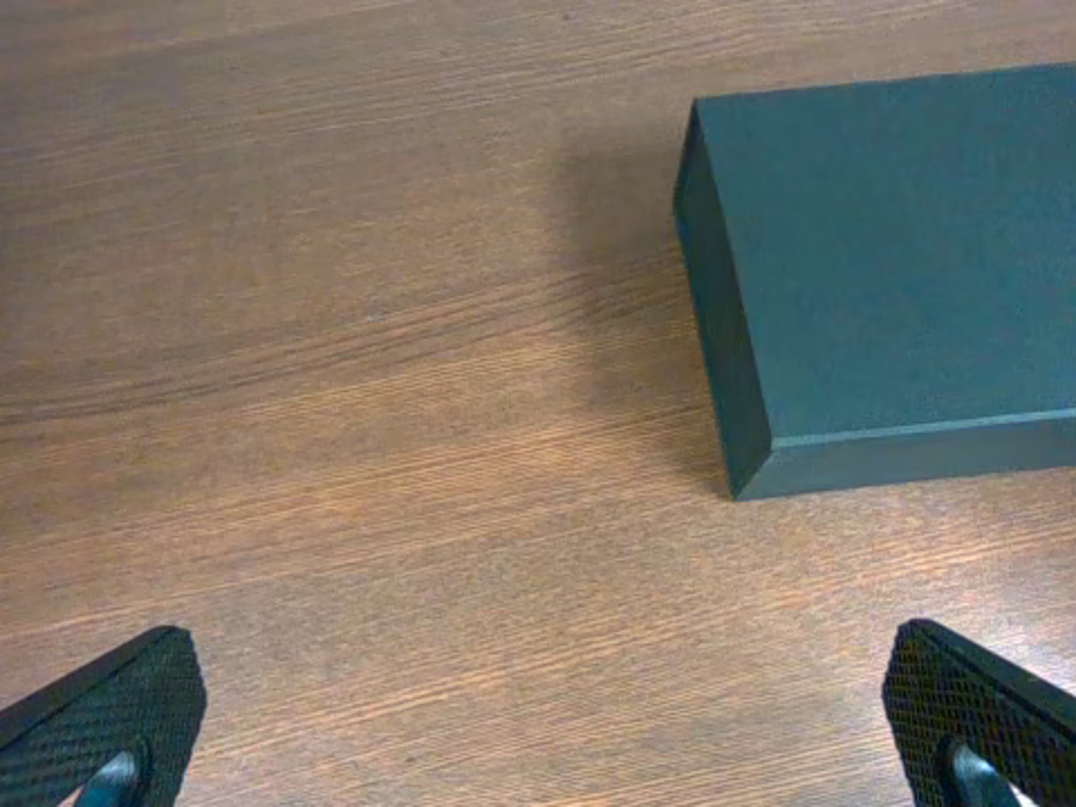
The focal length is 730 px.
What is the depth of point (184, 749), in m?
0.09
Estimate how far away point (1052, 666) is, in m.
0.33
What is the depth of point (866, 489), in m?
0.36
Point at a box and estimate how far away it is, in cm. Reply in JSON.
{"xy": [962, 317], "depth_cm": 30.4}
